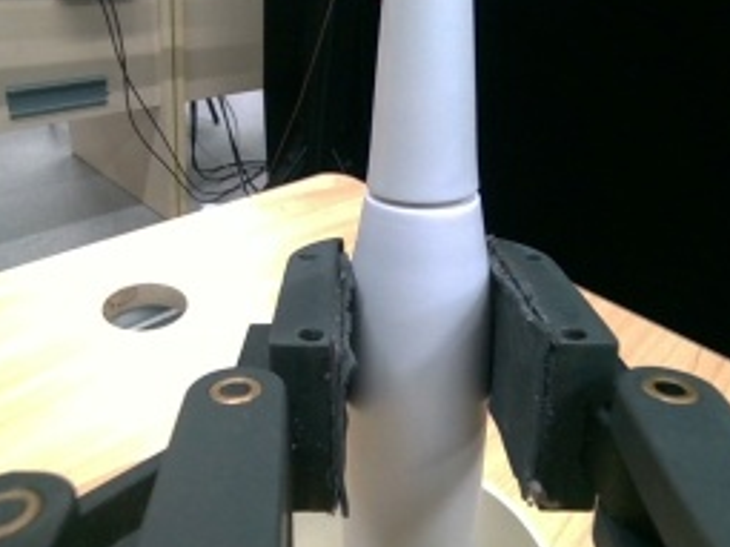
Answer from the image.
### What's the distance to the toothbrush near <416, 316> from the camera position (metres)? Return JSON.
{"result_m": 0.093}

### Say whether the point at <631, 221> is located less than 0.6 metres from the camera that shot this. Return JSON.
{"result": false}

### What's farther from the viewpoint: the point at <115, 333> or the point at <273, 431>? Return JSON.
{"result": "point at <115, 333>"}

### How far back from the lens is the point at <176, 190> (metres)? Return JSON.
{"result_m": 1.582}

### Could you estimate how far the point at <468, 347> is from the camera (metres)? Return JSON.
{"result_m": 0.096}

### Relative to the camera, is the point at <55, 219> nearer than the point at <359, 347>? Return JSON.
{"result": false}

